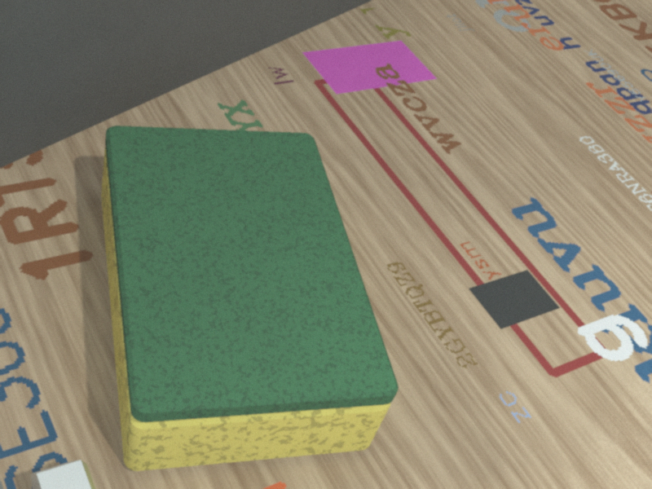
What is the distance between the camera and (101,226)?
0.276 m

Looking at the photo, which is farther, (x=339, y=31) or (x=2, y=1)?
(x=339, y=31)

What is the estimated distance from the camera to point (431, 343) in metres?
0.275

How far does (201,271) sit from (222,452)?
0.048 metres

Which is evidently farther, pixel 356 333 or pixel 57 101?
pixel 57 101

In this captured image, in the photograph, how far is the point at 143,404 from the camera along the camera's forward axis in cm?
19.9

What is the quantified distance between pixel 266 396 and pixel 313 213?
2.72 inches

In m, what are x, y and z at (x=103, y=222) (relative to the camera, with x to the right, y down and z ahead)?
(-0.071, -0.007, 0.273)

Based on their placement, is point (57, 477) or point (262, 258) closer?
point (57, 477)

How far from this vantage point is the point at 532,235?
0.325 m

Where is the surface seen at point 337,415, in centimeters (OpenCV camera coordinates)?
(0.3, 4.4, 22.0)

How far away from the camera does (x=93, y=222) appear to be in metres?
0.276

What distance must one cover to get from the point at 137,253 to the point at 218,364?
42 mm

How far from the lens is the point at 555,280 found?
1.017 feet

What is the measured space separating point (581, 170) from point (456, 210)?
0.239 ft

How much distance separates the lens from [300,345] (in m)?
0.223

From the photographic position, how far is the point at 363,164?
33.1cm
